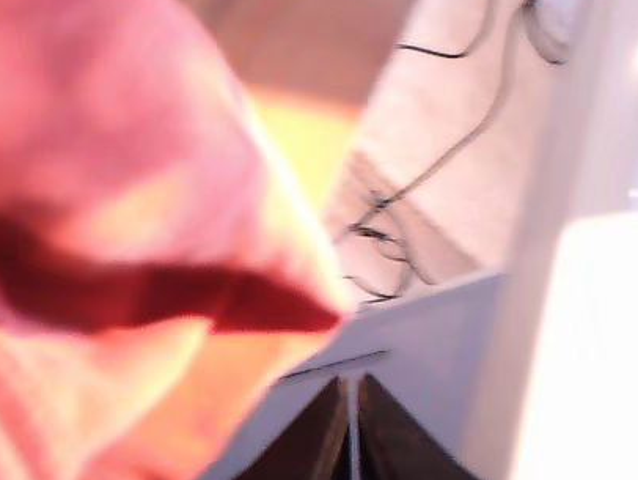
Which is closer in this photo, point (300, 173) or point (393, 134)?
point (300, 173)

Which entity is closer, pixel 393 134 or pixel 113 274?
pixel 113 274

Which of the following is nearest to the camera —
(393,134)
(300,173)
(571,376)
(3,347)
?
(3,347)

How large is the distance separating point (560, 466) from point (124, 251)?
0.133 m

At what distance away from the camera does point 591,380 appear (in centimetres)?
20.8

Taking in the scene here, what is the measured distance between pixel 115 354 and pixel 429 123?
1.577m

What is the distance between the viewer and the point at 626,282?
234 millimetres

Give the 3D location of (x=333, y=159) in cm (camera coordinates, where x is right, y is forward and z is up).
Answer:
(0.3, 16.5, 1.9)

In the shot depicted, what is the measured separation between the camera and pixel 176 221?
0.414ft

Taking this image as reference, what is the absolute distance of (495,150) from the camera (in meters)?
1.787

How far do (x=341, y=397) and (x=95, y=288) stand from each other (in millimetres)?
45

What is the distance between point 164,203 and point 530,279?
13.5 cm

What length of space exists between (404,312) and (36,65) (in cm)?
34.6

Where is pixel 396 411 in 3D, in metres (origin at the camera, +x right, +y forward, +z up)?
(0.012, 0.113, -0.028)

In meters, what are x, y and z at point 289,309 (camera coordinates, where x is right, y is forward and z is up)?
(-0.006, 0.139, -0.014)

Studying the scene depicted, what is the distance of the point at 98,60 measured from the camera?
13.4 centimetres

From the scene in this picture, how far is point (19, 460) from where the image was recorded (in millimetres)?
107

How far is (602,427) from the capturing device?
8.05 inches

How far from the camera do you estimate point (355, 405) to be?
4.67 inches

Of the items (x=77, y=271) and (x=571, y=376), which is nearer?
(x=77, y=271)

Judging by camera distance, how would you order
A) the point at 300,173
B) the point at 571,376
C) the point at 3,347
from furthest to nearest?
the point at 571,376 > the point at 300,173 > the point at 3,347

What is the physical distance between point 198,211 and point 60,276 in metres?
0.026

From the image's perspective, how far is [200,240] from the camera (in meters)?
0.128
